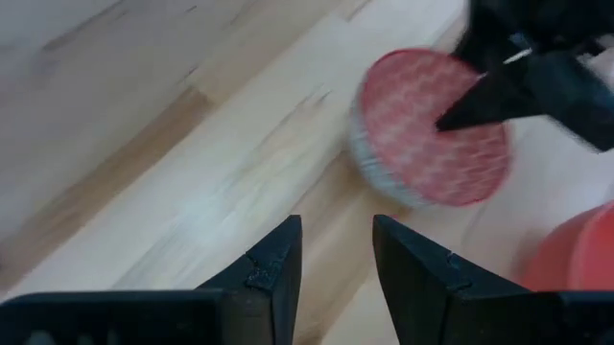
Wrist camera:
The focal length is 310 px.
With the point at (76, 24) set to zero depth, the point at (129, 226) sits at -38 mm.
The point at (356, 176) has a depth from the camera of 259 mm.
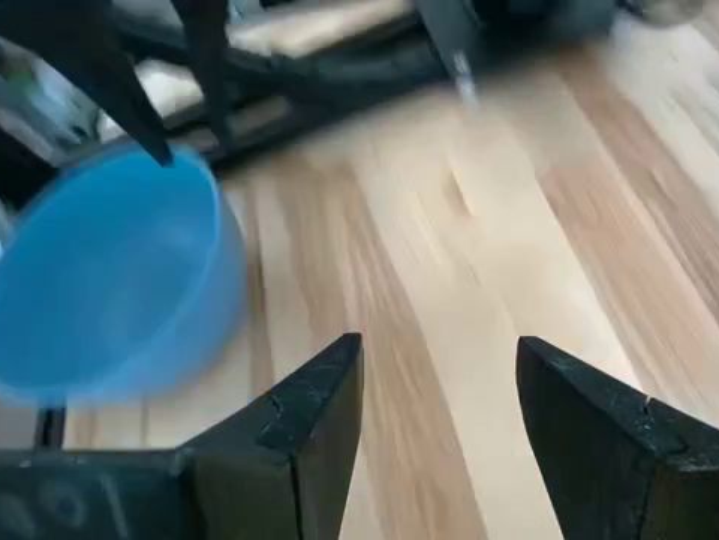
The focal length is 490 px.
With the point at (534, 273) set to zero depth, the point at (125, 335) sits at 72 mm.
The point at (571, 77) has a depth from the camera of 310 mm.
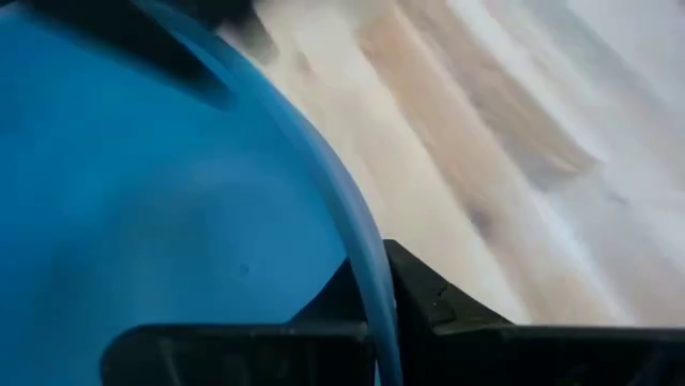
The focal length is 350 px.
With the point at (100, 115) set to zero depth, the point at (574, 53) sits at 84 mm.
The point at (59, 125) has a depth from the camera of 136 mm.
